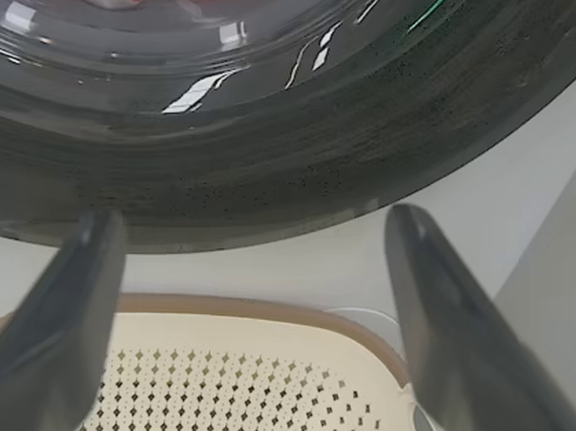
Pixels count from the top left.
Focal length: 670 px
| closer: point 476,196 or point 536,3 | point 536,3 |
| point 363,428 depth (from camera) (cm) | 49.2 |
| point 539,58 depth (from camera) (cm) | 32.5 |
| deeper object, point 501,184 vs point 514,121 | point 501,184 |
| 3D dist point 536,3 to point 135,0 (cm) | 20.7 |
